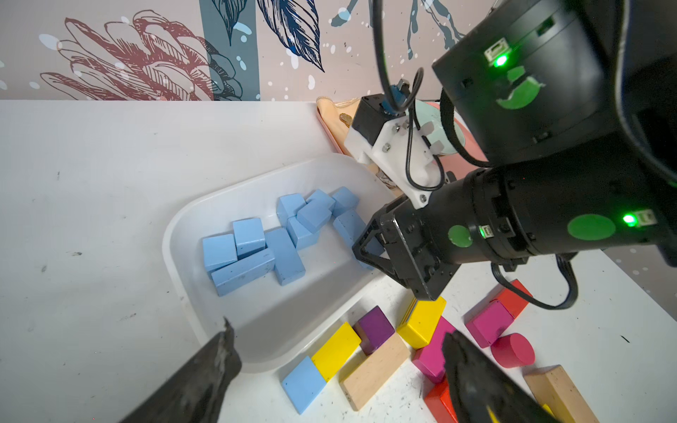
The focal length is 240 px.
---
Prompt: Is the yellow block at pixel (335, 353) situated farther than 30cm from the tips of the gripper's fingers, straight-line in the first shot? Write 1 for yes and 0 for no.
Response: 0

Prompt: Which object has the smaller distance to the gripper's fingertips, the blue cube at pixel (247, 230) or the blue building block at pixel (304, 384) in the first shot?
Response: The blue building block

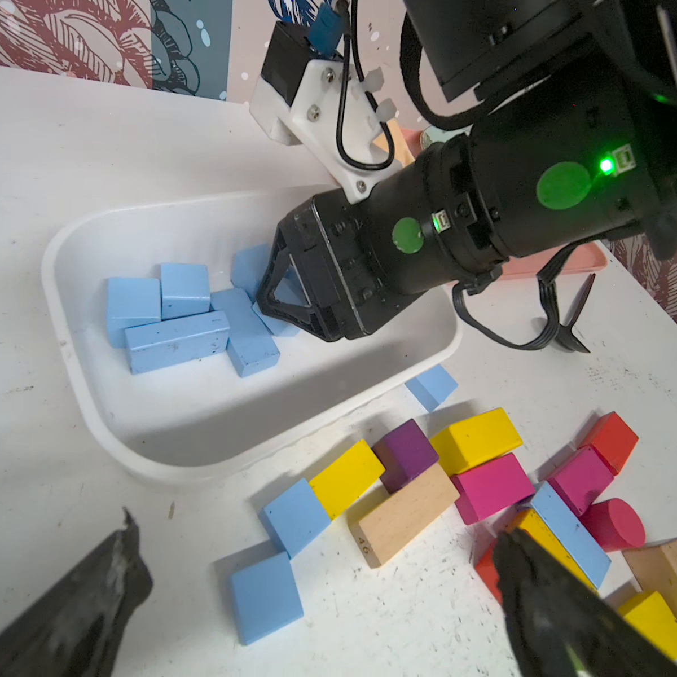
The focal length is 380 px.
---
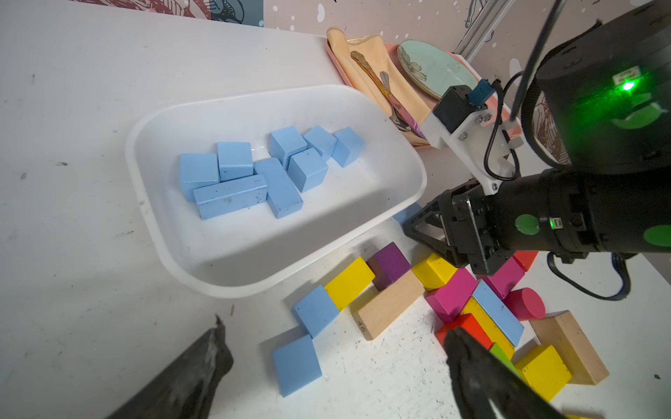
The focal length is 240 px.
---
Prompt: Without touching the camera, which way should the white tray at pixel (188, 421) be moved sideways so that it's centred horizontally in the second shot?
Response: Right

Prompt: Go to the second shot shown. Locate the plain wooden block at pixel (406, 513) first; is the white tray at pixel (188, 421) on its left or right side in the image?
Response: Left

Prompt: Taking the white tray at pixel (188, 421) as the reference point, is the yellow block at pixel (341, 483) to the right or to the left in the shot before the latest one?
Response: Right

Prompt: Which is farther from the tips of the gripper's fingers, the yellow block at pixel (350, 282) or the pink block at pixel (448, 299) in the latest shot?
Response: The pink block

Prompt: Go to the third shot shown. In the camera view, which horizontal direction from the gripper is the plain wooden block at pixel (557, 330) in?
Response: Right

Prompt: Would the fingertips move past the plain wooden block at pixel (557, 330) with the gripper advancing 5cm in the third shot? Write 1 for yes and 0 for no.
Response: 0

